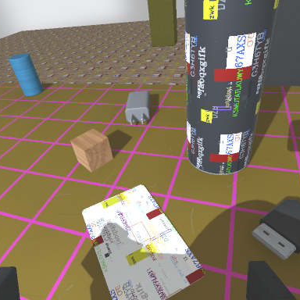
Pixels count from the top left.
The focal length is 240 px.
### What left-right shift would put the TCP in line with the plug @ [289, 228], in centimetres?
9.4cm right.

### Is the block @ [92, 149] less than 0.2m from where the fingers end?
Yes.

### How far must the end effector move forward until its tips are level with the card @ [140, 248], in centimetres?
4.5cm.

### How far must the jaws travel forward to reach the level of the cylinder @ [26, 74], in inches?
11.7in.

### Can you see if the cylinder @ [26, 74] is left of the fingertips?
Yes.

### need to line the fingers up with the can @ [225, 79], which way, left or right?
Right.

